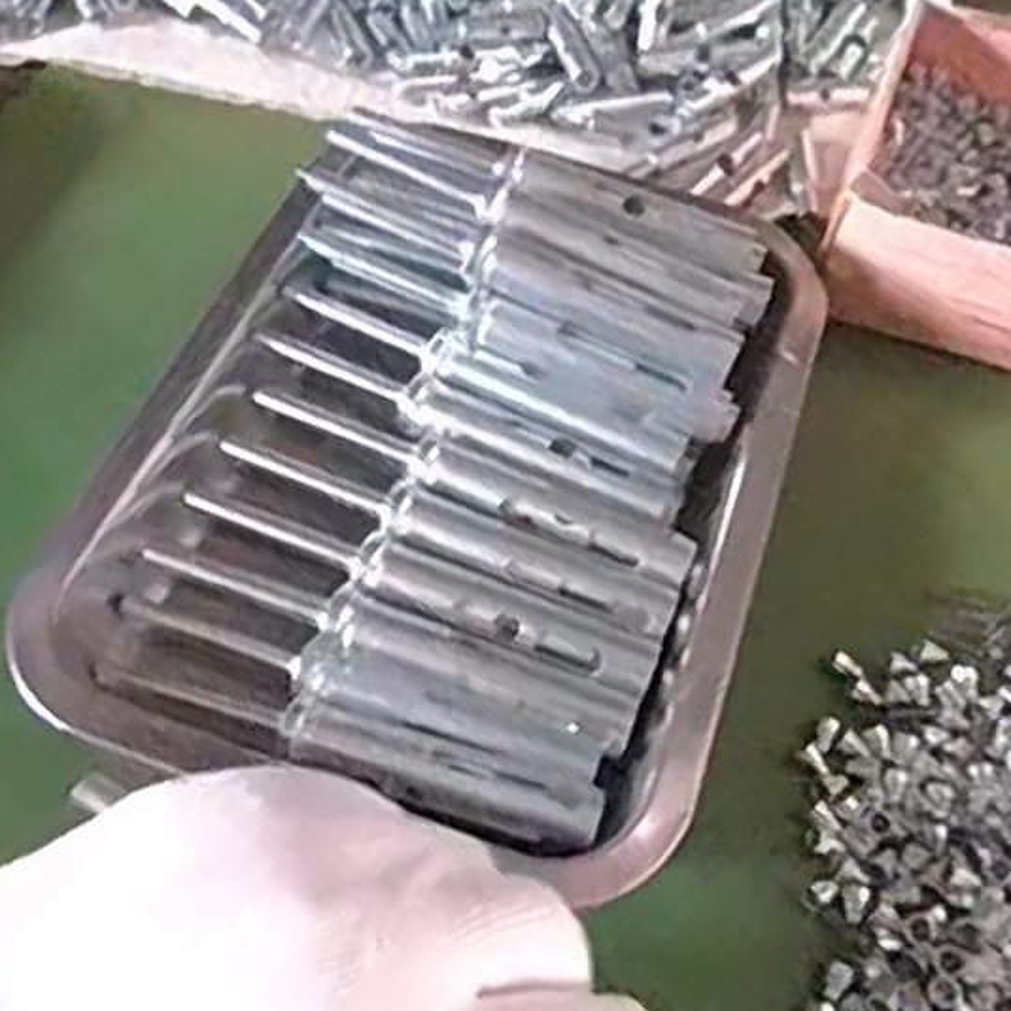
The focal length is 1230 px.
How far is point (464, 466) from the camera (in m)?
0.346
